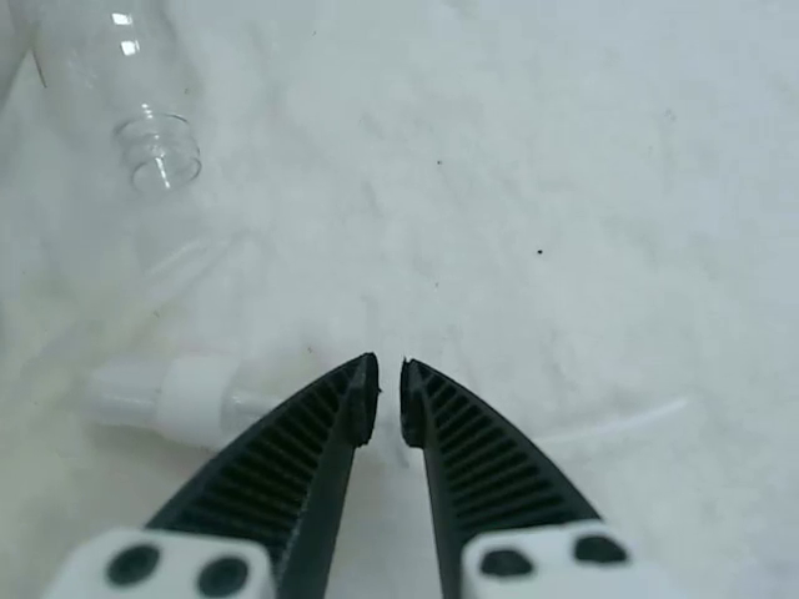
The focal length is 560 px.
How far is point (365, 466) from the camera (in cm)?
15.1
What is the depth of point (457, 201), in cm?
16.3
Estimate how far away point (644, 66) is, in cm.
16.7
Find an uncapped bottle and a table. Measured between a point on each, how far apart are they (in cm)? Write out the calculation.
Uncapped bottle: at (141, 119), depth ≈ 17.5 cm
Table: at (562, 186), depth ≈ 16.2 cm
Offset across the image ≈ 12.9 cm
Depth offset = 17.5 − 16.2 = 1.3 cm
Distance = √(offset across the image² + depth offset²) = √(12.9² + 1.3²) = 13.0 cm
